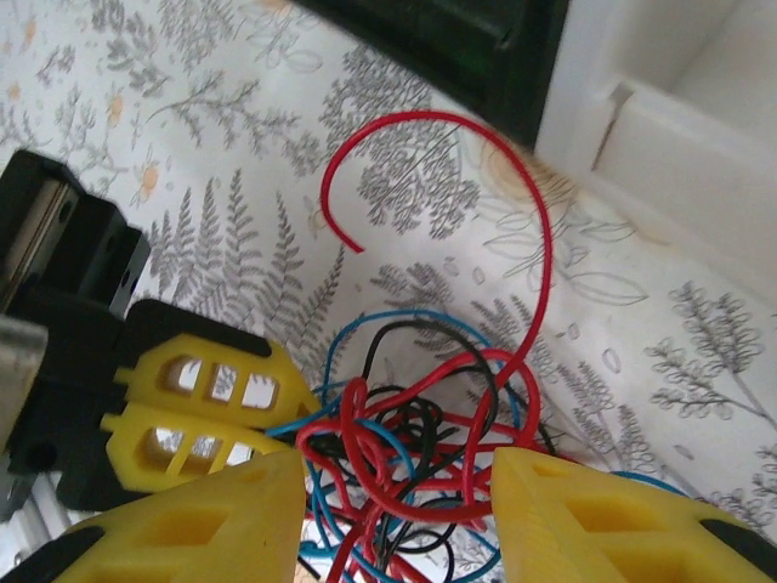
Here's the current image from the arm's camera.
**Question:** How far does the white container at pixel x=679, y=111 sit from the gripper fingertips? (Unit: millimeters)
**Answer:** About 88 millimetres.

